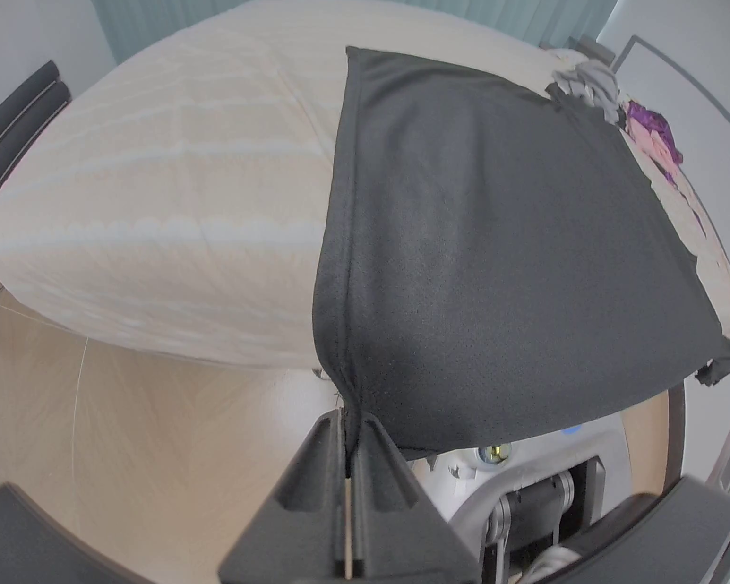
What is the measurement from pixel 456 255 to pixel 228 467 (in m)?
0.566

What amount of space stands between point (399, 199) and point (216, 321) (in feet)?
0.585

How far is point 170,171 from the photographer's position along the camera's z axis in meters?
0.140

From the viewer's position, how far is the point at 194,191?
0.137 m

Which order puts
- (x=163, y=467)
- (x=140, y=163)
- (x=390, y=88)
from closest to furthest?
(x=140, y=163) → (x=390, y=88) → (x=163, y=467)

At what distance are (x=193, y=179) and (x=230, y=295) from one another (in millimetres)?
88

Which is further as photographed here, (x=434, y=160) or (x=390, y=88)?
(x=390, y=88)

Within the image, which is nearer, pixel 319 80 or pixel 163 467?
pixel 319 80

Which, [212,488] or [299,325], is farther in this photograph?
[212,488]

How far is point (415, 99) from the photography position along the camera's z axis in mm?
200

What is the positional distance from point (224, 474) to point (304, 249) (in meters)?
0.534

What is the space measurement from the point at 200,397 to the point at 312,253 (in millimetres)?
512

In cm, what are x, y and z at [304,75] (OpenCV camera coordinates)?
(-6.3, -24.3, 21.3)

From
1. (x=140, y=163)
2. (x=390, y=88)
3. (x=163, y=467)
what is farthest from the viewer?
(x=163, y=467)

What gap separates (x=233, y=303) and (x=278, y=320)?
0.037 m

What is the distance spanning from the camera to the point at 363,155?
0.157 meters

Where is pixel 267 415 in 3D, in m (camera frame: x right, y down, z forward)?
(-0.202, 0.261, 0.458)

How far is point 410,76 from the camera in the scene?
21.7 centimetres

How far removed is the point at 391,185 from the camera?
6.02 inches

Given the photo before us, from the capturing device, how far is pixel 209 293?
0.508 feet

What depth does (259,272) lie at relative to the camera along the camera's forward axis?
0.473 ft

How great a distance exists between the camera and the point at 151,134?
0.504 feet

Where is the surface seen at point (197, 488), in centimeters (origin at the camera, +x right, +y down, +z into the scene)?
(-34.7, 42.0, 35.9)
